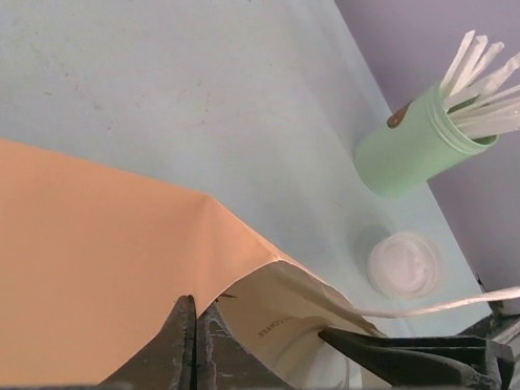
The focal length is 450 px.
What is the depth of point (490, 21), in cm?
66.6
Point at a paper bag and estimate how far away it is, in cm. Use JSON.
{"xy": [52, 248], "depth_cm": 20.0}
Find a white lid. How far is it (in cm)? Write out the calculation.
Position in the image: (404, 266)
Edge pixels: (390, 236), (420, 296)
Apparent span = √((420 - 390)² + (296 - 236)²) = 67 px
True span ≈ 9.0 cm
Distance = focal length × true span / apparent span = 450 × 9.0 / 67 = 60.4 cm
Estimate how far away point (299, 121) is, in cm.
66.5
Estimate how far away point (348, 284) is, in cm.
60.4
